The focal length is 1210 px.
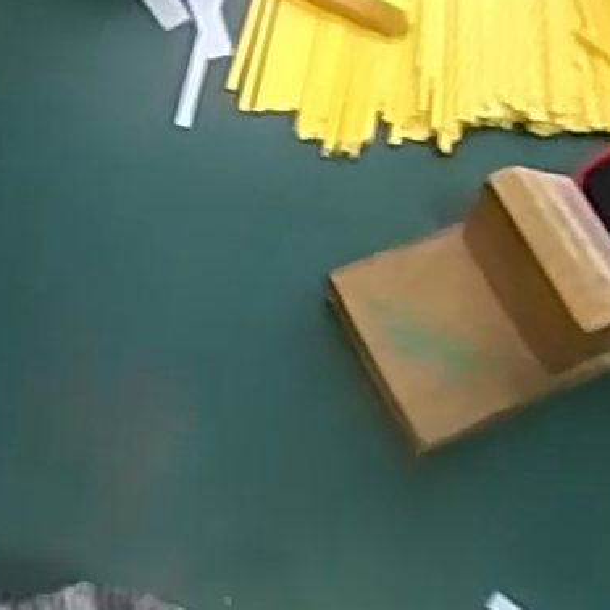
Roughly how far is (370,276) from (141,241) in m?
0.10

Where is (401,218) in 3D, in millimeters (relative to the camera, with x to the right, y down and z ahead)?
(43, -39, 554)

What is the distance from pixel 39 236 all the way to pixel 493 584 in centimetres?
23.8

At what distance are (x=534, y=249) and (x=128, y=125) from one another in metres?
0.19

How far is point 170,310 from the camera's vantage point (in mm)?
532

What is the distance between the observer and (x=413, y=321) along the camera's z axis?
52.1 cm

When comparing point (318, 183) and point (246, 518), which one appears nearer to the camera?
point (246, 518)

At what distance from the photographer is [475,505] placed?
0.51 metres

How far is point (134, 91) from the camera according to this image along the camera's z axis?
0.56m

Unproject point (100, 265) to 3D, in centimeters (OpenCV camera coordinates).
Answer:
(-9.1, -1.7, 53.5)

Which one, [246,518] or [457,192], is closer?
[246,518]

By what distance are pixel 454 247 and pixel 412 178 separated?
1.95 inches

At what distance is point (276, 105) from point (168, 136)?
5.4 centimetres

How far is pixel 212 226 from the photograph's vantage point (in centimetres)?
54.3

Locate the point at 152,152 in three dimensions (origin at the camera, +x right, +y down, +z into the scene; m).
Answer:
(-0.070, -0.071, 0.555)

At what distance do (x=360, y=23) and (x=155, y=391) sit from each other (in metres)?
0.21

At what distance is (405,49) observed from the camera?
59.0 cm

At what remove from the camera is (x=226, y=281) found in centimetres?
53.7

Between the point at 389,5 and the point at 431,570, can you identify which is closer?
the point at 431,570

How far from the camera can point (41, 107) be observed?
551 millimetres

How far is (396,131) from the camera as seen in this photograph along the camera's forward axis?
0.57 m
